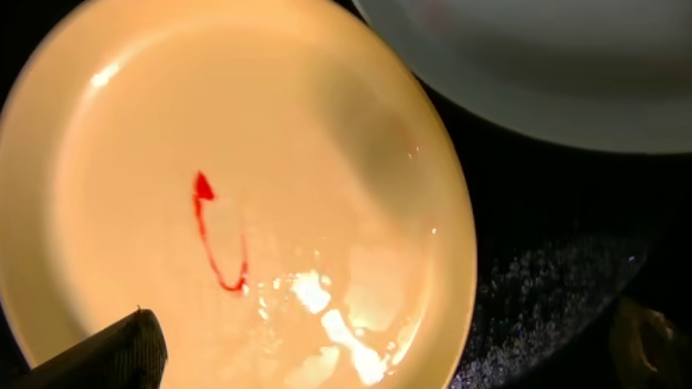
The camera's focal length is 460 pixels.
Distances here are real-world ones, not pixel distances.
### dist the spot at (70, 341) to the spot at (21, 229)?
about 2.0 in

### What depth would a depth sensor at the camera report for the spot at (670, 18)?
about 4.4 in

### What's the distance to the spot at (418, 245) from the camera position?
about 5.9 in

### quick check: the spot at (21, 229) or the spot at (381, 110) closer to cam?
the spot at (381, 110)

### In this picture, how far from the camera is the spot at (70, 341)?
about 7.7 in

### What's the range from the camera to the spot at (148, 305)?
about 7.4 in

